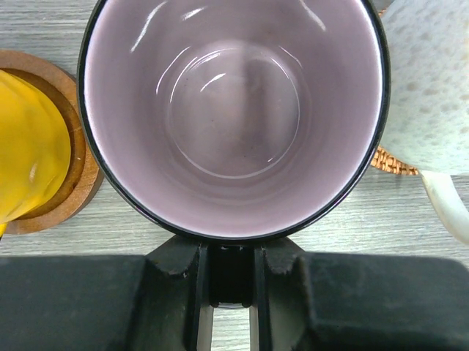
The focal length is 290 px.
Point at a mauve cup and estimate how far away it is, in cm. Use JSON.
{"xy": [233, 113], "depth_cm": 13.3}
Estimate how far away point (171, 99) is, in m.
0.123
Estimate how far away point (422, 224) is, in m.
0.191
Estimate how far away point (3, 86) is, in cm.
12.3
